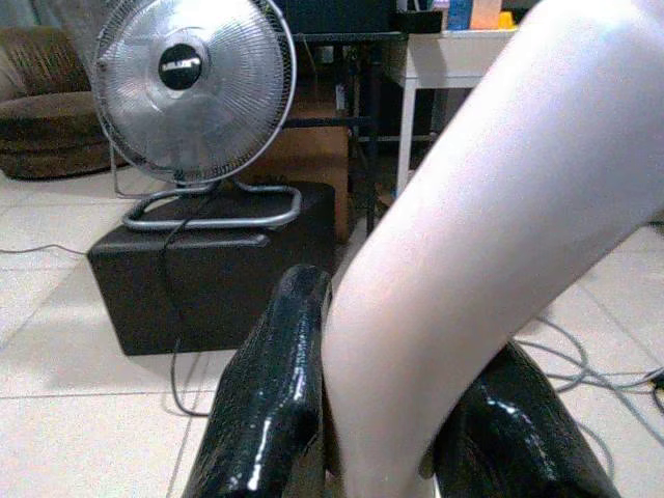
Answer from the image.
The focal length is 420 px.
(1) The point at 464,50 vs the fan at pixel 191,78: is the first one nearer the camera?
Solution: No
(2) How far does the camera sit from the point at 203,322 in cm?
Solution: 88
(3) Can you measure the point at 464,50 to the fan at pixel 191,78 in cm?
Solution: 60
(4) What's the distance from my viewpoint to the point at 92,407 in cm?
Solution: 80
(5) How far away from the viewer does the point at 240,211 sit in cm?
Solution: 88
